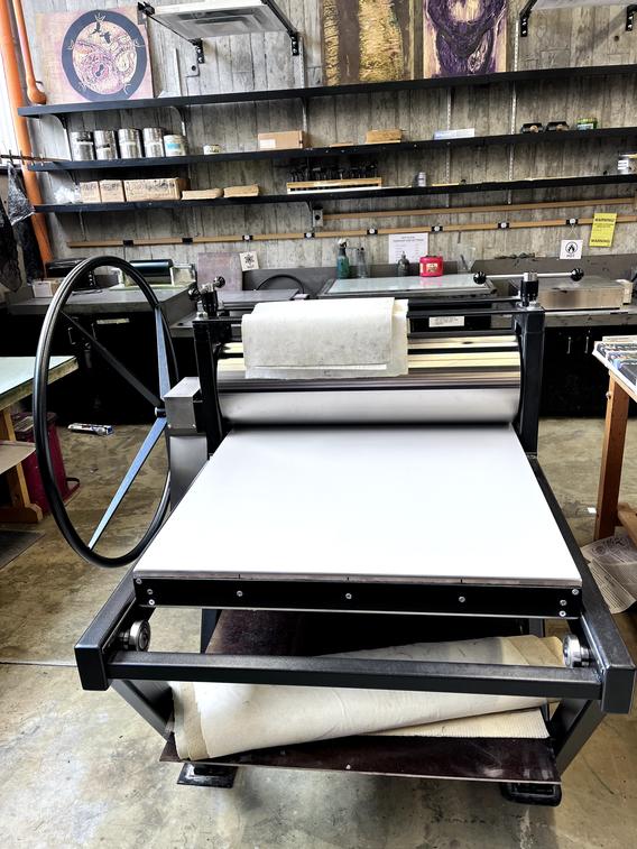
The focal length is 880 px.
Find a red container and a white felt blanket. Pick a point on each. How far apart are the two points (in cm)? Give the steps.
Red container: pixel (33, 462), depth ≈ 319.4 cm
White felt blanket: pixel (343, 707), depth ≈ 170.0 cm
Offset across the image ≈ 115.6 cm
Depth offset = 319.4 - 170.0 = 149.4 cm
Distance = sqrt(offset across the image^2 + depth offset^2) = sqrt(115.6^2 + 149.4^2) = 188.9 cm
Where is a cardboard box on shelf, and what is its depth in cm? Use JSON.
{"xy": [155, 188], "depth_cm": 409.9}
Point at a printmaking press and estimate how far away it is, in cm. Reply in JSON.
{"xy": [353, 548], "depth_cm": 159.8}
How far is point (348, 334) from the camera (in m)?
1.977
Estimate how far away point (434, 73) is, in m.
3.907
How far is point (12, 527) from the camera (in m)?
3.141
